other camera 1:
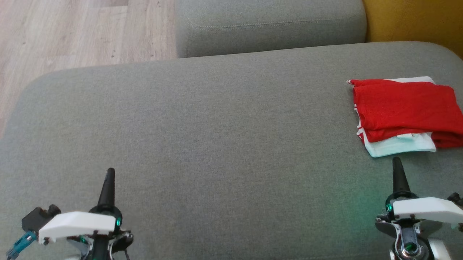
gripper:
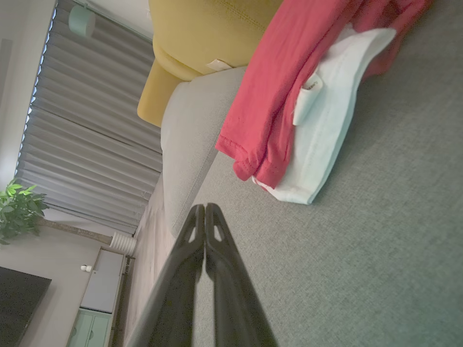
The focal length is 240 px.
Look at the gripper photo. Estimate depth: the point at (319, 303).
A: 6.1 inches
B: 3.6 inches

A

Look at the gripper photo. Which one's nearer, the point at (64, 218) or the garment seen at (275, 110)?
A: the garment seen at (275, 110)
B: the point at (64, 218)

A

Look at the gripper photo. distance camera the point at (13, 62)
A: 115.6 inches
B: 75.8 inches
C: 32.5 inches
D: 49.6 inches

A

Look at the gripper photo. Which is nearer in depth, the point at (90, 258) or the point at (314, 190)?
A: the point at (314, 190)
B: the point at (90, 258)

A

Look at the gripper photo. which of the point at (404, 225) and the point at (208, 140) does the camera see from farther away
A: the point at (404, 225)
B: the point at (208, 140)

B

